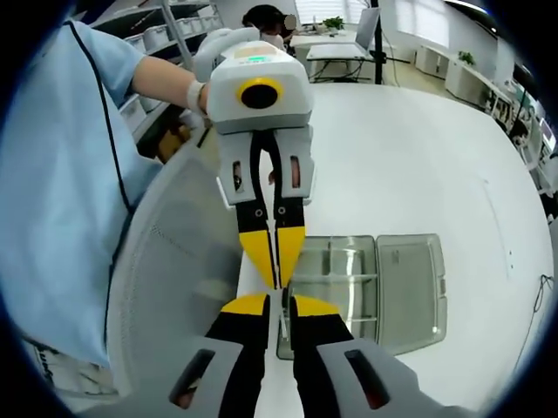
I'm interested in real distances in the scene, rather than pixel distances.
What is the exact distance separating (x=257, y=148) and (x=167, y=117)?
1.84 metres

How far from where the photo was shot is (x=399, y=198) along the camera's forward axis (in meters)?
0.28

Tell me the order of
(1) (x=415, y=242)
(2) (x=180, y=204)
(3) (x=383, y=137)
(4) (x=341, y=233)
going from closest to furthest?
1. (1) (x=415, y=242)
2. (2) (x=180, y=204)
3. (4) (x=341, y=233)
4. (3) (x=383, y=137)

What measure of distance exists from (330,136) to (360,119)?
118 mm

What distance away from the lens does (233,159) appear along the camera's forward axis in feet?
0.45

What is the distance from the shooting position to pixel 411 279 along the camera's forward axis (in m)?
0.19

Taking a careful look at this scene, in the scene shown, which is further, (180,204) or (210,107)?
(180,204)

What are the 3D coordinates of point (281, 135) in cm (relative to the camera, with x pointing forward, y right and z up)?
(13.9, 0.1, 6.2)

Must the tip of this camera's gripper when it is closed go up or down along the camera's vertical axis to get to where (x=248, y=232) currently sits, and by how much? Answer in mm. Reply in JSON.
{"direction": "up", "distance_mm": 48}

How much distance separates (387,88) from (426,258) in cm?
64.4

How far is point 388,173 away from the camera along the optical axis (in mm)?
310

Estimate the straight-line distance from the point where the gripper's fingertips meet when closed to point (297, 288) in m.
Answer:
0.13

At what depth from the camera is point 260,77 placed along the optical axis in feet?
0.27

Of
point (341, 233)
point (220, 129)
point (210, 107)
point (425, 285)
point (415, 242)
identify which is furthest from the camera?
point (341, 233)

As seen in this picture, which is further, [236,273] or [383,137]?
[383,137]

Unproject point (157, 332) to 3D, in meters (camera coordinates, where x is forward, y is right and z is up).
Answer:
(0.182, -0.178, -0.174)

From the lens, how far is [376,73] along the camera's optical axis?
61.4 cm

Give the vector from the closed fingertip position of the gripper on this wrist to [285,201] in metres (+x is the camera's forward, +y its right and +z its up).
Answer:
(0.009, 0.000, 0.070)

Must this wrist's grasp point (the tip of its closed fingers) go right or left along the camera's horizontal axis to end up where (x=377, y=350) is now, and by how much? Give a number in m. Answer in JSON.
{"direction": "right", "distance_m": 0.033}

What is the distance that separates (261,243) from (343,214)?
20.0 centimetres

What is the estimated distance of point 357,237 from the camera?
0.22 metres

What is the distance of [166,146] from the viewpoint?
1.42m

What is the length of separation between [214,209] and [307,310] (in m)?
0.25

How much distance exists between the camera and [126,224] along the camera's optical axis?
7.29 inches

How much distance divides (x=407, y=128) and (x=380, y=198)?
0.875ft

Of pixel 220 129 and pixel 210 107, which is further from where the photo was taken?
pixel 220 129

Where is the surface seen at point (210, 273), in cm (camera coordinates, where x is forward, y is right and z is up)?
(29.1, -11.9, -10.3)
